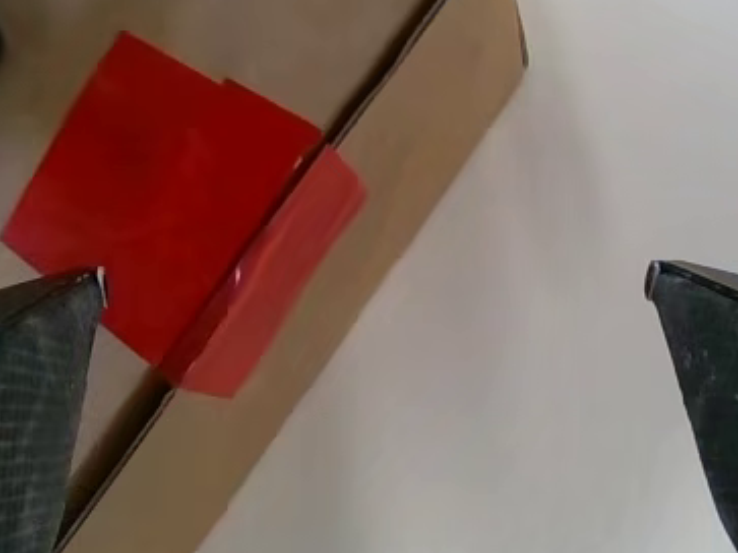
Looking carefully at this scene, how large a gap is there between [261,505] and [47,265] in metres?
0.08

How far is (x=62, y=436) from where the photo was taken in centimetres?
8.8

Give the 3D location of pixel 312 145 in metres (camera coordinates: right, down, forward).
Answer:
(-0.009, -0.022, 0.130)

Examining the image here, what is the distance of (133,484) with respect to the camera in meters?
0.14

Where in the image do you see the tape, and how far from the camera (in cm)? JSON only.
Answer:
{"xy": [285, 275], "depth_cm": 14.1}

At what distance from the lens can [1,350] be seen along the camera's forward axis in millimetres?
71

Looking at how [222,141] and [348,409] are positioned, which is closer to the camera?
[222,141]

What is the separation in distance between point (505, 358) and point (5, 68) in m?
0.12

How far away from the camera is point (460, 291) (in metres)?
0.18

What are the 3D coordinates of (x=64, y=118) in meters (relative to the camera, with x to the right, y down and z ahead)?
(-0.056, -0.029, 0.145)

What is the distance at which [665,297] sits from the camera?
0.10m

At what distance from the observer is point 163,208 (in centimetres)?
13.4

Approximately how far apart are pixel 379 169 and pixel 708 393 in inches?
3.08

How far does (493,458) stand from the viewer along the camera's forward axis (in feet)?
0.57

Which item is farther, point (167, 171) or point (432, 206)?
point (432, 206)

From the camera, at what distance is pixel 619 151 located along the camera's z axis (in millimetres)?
180

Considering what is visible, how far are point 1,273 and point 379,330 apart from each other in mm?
83
